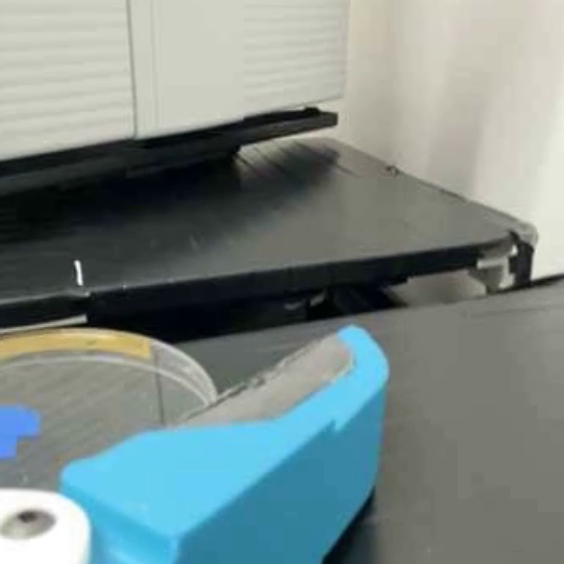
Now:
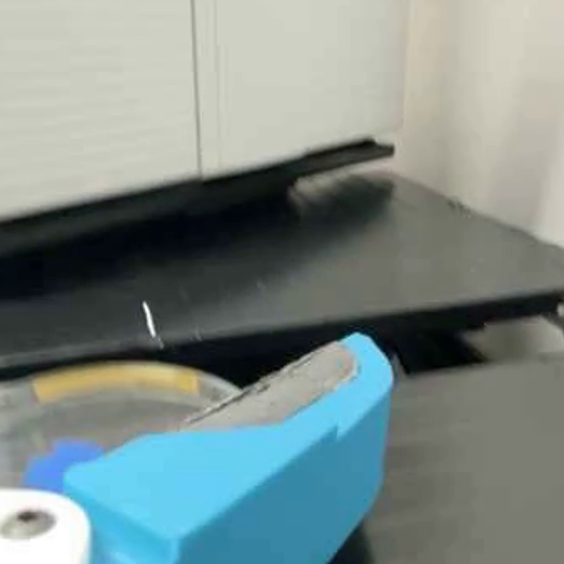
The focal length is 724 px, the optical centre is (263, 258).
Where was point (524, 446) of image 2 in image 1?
[422, 376]
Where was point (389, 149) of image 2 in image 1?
[333, 117]
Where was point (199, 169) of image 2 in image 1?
[135, 130]
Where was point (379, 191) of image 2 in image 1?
[321, 157]
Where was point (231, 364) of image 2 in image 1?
[164, 320]
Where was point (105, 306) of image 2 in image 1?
[36, 262]
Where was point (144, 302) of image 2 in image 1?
[77, 261]
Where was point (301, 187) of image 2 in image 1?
[244, 154]
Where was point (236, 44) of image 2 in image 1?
[171, 6]
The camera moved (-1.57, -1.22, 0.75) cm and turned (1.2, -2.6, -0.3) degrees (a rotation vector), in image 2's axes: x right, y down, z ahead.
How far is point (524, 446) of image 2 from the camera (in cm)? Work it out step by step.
In image 1: (422, 376)
Lens distortion: small
Without the rotation = (422, 376) rotated by (-1.2, 2.6, 0.3) degrees = (457, 394)
Shift in x = 457 - 524 = -67 px
Pixels from centre = 457 - 263 = 194 px
Depth = (focal length * move right - pixels from centre * move ahead) / shift = (724 * (-1.57) - 194 * 0.75) / (-67) = (-1136.68 - 145.5) / (-67) = -1282.18 / (-67) = 19.1 cm
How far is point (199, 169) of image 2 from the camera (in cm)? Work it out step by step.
In image 1: (135, 130)
Lens distortion: small
Without the rotation = (135, 130) rotated by (-1.2, 2.6, 0.3) degrees = (170, 146)
Shift in x = 170 - 199 = -29 px
Pixels from centre = 170 - 263 = -93 px
Depth = (focal length * move right - pixels from centre * move ahead) / shift = (724 * (-1.57) - (-93) * 0.75) / (-29) = (-1136.68 - (-69.75)) / (-29) = -1066.93 / (-29) = 36.8 cm
